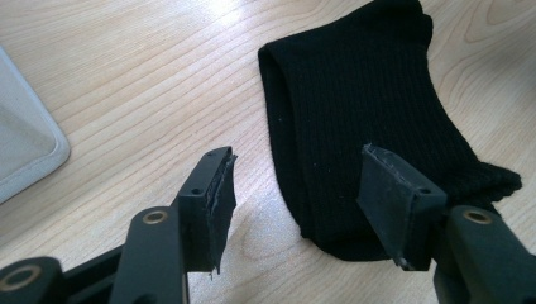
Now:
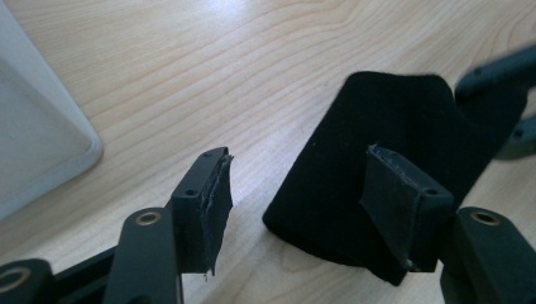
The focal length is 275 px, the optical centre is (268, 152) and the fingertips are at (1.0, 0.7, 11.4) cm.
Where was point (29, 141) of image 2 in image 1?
out of view
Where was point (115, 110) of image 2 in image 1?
[84, 114]
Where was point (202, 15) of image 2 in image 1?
[172, 18]
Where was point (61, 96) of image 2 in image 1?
[29, 103]
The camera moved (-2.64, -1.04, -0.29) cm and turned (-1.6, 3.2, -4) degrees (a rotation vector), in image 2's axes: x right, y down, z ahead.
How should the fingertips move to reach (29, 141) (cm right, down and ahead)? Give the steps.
In image 1: out of view, so can't triangulate
Depth by eye ~ 10.3 cm
Right of the camera = (x - centre x) * depth / focal length = (29 - 268) * 10.3 / 275 = -9.0 cm
Down from the camera = (y - centre y) * depth / focal length = (141 - 152) * 10.3 / 275 = -0.4 cm
From the fingertips = (right, down, depth) - fingertips = (-9.0, -0.4, 10.3) - (1.0, 0.7, 11.4) = (-10.0, -1.1, -1.1) cm
Is that point where the fingertips would close? no
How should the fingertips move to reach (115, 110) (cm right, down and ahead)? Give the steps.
In image 1: (84, 114)
Lens distortion: small
Without the rotation = (84, 114) rotated by (1.6, -3.2, 4) degrees = (63, 91)
Shift in x = 63 - 115 = -52 px
Pixels from centre = 63 - 268 = -205 px
Depth = (focal length * move right - pixels from centre * move ahead) / shift = (275 * (-2.64) - (-205) * (-0.29)) / (-52) = (-726 - 59.45) / (-52) = -785.45 / (-52) = 15.1 cm
Right of the camera = (x - centre x) * depth / focal length = (115 - 268) * 15.1 / 275 = -8.4 cm
Down from the camera = (y - centre y) * depth / focal length = (110 - 152) * 15.1 / 275 = -2.3 cm
From the fingertips = (right, down, depth) - fingertips = (-8.4, -2.3, 15.1) - (1.0, 0.7, 11.4) = (-9.4, -3.0, 3.7) cm
Is that point where the fingertips would close? no
